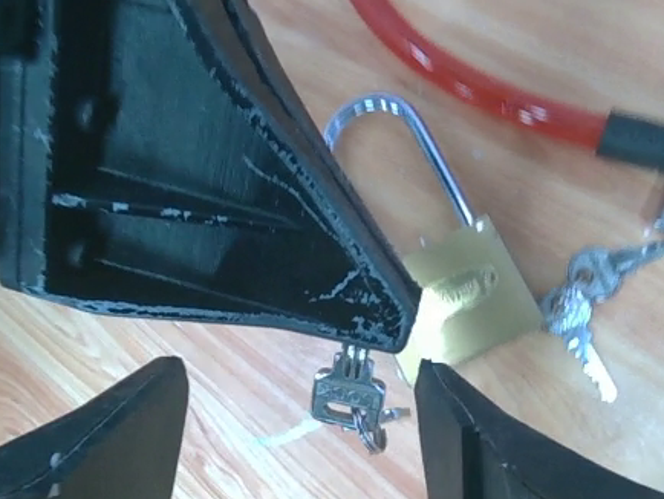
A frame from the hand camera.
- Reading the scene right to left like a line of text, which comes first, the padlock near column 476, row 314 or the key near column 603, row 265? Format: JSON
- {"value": "the key"}
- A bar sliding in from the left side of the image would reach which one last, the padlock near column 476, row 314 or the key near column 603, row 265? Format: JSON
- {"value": "the key"}
